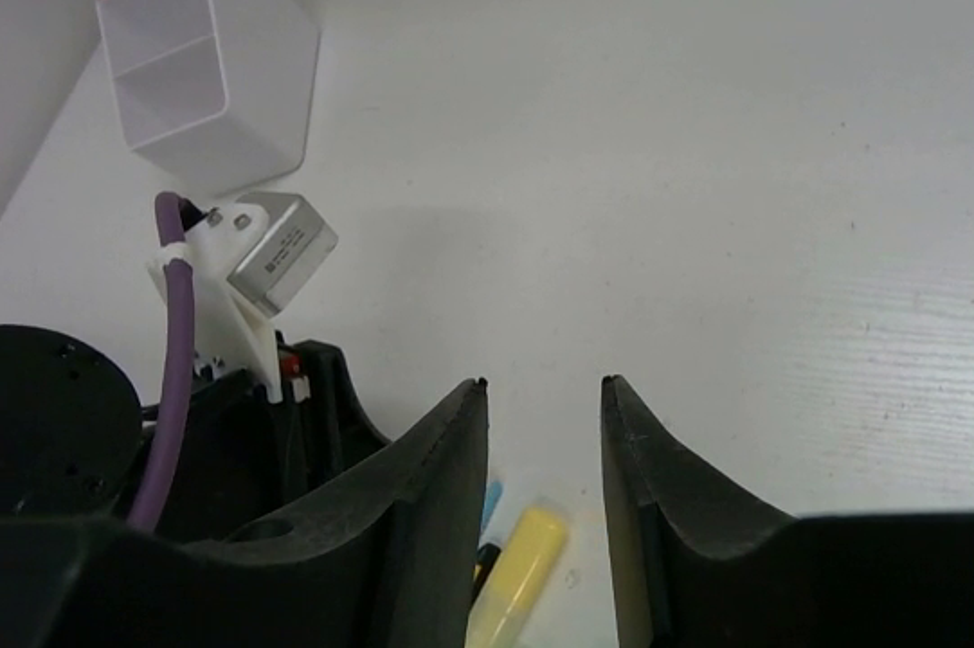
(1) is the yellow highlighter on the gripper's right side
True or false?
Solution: False
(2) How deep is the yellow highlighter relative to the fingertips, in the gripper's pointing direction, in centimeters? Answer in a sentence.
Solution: Projected onto the approach axis, the distance from the fingertips to the yellow highlighter comes to 2.7 centimetres.
